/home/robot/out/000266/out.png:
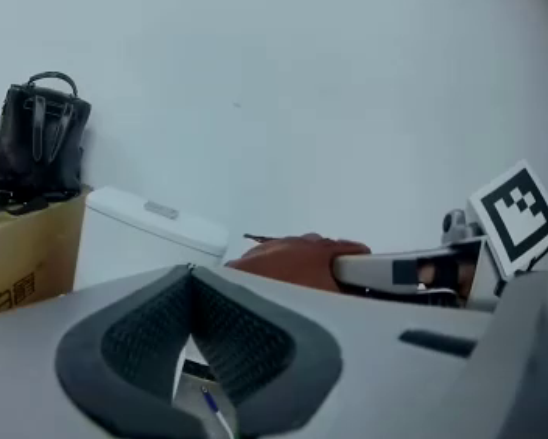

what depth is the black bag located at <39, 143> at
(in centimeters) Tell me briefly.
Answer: About 35.0 cm.
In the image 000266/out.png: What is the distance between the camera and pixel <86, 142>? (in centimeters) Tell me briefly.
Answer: 57.1 cm from the camera.
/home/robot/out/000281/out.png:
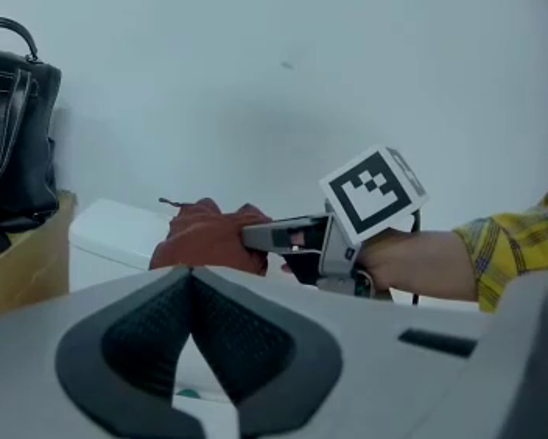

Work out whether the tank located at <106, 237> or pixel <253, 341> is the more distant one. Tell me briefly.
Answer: The tank located at <106, 237>.
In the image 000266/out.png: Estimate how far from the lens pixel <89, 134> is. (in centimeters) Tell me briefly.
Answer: It's 56.5 cm away.
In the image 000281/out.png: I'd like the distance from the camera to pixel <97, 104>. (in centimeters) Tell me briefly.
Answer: Depth: 34.4 cm.
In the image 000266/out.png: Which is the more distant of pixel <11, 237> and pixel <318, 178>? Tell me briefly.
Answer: pixel <318, 178>
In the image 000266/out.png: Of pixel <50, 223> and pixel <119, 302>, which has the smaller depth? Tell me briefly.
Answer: pixel <119, 302>
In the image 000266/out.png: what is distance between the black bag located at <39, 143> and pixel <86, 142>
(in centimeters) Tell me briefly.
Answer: Close to 24.2 cm.
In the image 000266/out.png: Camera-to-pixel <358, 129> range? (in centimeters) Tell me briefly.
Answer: Close to 71.6 cm.
